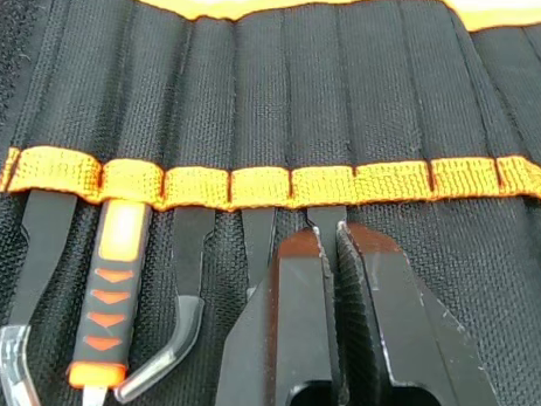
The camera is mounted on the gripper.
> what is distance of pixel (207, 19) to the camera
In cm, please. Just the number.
14.2
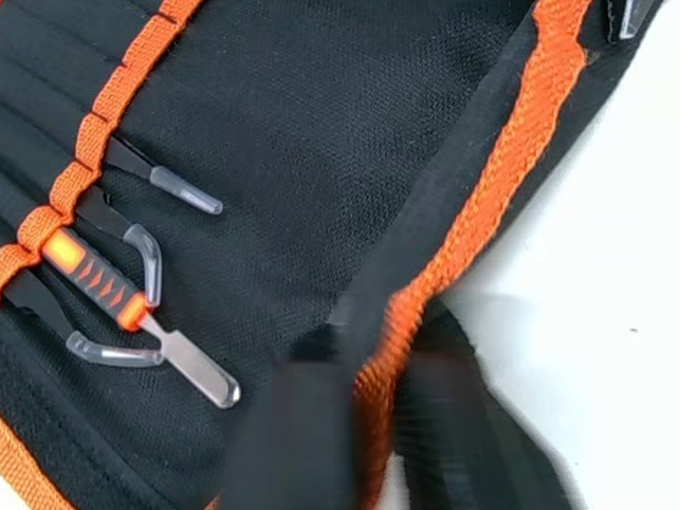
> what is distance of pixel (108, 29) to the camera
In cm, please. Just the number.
15.0
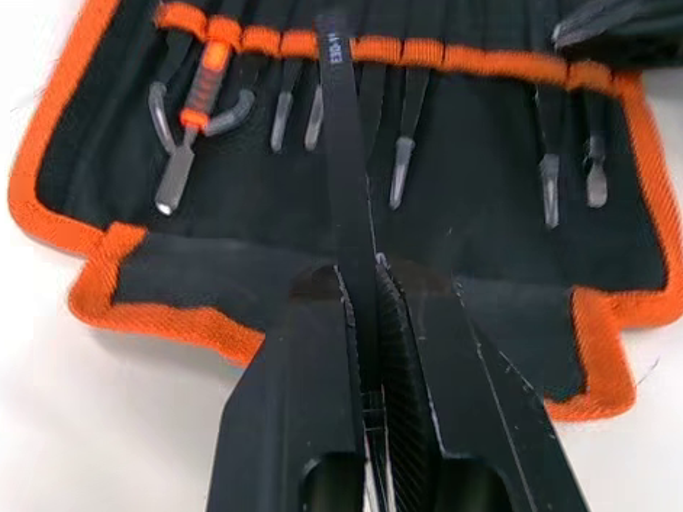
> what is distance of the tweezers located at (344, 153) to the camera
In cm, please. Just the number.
10.9
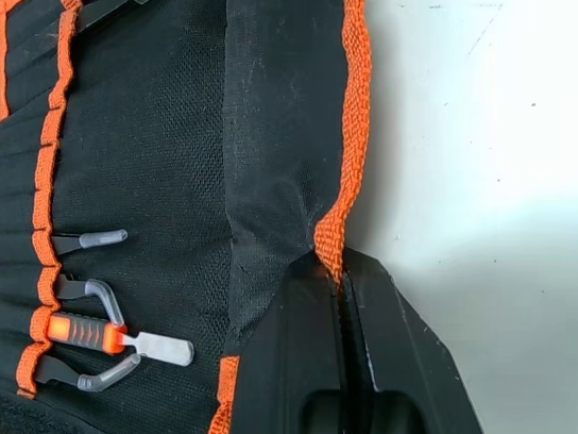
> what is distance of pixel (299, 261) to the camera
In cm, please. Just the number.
8.9
